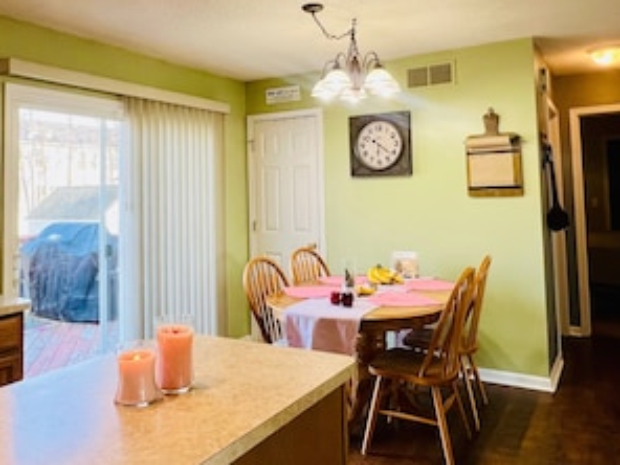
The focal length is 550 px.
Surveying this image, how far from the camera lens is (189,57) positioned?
4.07 meters

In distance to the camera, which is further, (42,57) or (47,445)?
(42,57)

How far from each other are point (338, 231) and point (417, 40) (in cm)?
154

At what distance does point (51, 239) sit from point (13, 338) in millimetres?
1118

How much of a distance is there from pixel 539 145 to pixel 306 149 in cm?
178

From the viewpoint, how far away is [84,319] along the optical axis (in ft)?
11.6

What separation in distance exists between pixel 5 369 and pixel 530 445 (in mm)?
2621

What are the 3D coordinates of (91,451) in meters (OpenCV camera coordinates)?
(-0.38, 0.37, 0.90)

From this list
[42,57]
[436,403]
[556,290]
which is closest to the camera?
[436,403]

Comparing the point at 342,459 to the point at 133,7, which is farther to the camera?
the point at 133,7

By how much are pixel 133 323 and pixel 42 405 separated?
2.68m

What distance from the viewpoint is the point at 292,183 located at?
476cm

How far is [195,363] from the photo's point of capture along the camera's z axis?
4.68ft

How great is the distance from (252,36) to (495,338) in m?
2.68

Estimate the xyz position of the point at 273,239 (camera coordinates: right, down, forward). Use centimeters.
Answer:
(-34, 7, 484)

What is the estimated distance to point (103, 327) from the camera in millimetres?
3636

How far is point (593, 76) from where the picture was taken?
515cm

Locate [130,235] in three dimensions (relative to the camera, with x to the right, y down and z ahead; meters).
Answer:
(-1.26, 0.03, 3.79)

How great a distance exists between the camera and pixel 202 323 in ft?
14.2

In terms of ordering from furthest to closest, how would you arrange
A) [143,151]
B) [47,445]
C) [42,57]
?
[143,151] → [42,57] → [47,445]

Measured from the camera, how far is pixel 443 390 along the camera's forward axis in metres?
3.61

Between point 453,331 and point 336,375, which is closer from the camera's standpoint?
point 336,375

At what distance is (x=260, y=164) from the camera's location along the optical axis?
4.89 m
